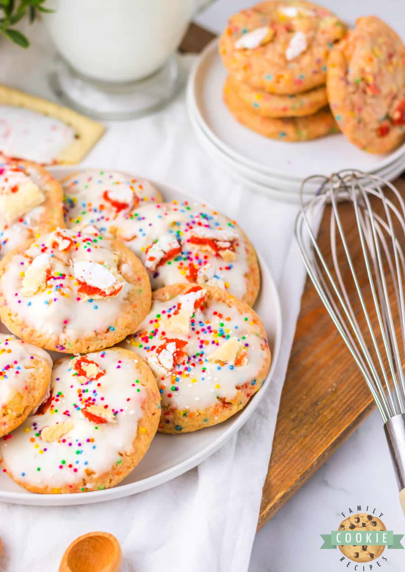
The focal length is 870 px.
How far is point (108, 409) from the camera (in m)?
0.394
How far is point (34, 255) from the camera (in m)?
0.428
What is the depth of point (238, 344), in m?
0.416
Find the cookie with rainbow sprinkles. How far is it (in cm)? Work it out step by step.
Location: (192, 247)
Edge pixels: (123, 222), (259, 274)
Apparent size = sqrt((259 - 123)^2 + (274 - 222)^2) = 146 px
Real size: about 7.6 cm
Distance from the camera = focal length * real size / apparent size = 870 * 7.6 / 146 = 45.3 cm
